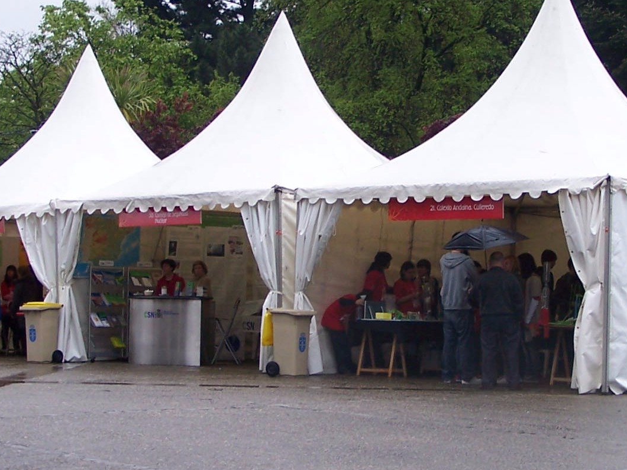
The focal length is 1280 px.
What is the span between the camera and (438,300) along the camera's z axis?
17873 mm

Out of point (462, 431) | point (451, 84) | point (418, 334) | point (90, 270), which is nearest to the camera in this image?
point (462, 431)

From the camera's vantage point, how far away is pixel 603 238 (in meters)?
14.7

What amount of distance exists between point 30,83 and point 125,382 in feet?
101

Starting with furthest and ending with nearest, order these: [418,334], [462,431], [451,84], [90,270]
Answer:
[451,84] > [90,270] > [418,334] > [462,431]

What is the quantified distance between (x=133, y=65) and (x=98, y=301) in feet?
87.4

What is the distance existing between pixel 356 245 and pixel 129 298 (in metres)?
3.65

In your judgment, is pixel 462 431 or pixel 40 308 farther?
pixel 40 308

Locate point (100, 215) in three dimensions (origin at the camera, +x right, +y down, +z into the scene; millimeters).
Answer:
(-3480, -325, 21248)

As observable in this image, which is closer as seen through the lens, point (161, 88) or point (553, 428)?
point (553, 428)

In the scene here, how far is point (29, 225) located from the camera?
2042 centimetres

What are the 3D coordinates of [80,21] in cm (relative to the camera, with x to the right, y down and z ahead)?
(-869, -797, 4818)

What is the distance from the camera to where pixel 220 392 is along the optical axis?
573 inches

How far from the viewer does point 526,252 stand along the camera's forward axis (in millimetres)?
19522

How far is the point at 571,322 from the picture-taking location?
16204 mm

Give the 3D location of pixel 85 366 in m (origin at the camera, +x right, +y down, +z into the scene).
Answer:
(-3.28, 1.90, 18.87)

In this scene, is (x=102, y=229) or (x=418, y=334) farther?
(x=102, y=229)

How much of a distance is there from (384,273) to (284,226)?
2.04 meters

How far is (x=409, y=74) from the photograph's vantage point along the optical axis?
1713 inches

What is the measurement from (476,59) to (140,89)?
1132 centimetres

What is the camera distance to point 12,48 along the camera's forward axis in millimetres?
45629

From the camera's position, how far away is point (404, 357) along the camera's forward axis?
17.3m

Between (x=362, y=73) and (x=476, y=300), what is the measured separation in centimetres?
2882
